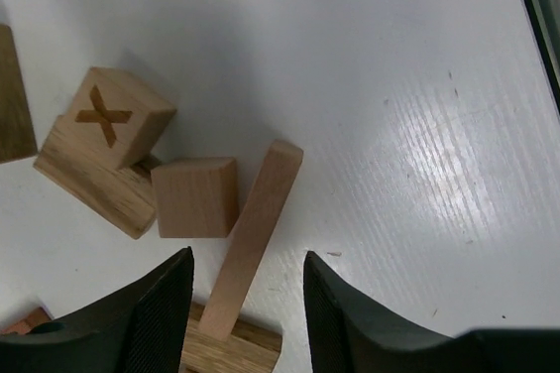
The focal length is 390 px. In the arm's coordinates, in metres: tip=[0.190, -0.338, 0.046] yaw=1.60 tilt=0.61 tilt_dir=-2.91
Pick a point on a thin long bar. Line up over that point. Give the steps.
Thin long bar: pixel (255, 220)
Spot straight below the gripper: (253, 245)
Error right in the image: about 0.001 m
Error up in the image: about 0.011 m
Image right, in the arm's axes = (cos(yaw), sin(yaw)) = (cos(1.60), sin(1.60)) = (-0.029, 1.000)
Image up, in the arm's axes = (-sin(yaw), cos(yaw)) = (-1.000, -0.029)
Move = error right * image right + error up * image up = 0.001 * (-0.029, 1.000) + 0.011 * (-1.000, -0.029) = (-0.011, 0.001) m
Target = tip + move = (0.190, -0.338) + (-0.011, 0.001) = (0.179, -0.337) m
Length of the move = sqrt((-0.011)^2 + 0.001^2) = 0.011 m
Already lined up (within 0.02 m)? 0.011 < 0.02, so yes
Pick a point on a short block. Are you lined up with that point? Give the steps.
Short block: pixel (236, 357)
Spot straight below the gripper: (253, 245)
Error right in the image: about -0.010 m
Error up in the image: about -0.066 m
Image right, in the arm's axes = (cos(yaw), sin(yaw)) = (cos(1.60), sin(1.60)) = (-0.029, 1.000)
Image up, in the arm's axes = (-sin(yaw), cos(yaw)) = (-1.000, -0.029)
Move = error right * image right + error up * image up = -0.010 * (-0.029, 1.000) + (-0.066) * (-1.000, -0.029) = (0.066, -0.008) m
Target = tip + move = (0.190, -0.338) + (0.066, -0.008) = (0.256, -0.346) m
Length of the move = sqrt(0.066^2 + (-0.008)^2) = 0.066 m
Lined up (within 0.02 m)? 0.066 >= 0.02, so no
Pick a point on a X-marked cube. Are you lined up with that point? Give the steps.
X-marked cube: pixel (110, 118)
Spot straight below the gripper: (253, 245)
Error right in the image: about -0.057 m
Error up in the image: about 0.052 m
Image right, in the arm's axes = (cos(yaw), sin(yaw)) = (cos(1.60), sin(1.60)) = (-0.029, 1.000)
Image up, in the arm's axes = (-sin(yaw), cos(yaw)) = (-1.000, -0.029)
Move = error right * image right + error up * image up = -0.057 * (-0.029, 1.000) + 0.052 * (-1.000, -0.029) = (-0.050, -0.059) m
Target = tip + move = (0.190, -0.338) + (-0.050, -0.059) = (0.140, -0.397) m
Length of the move = sqrt((-0.050)^2 + (-0.059)^2) = 0.077 m
Lined up (within 0.02 m)? 0.077 >= 0.02, so no
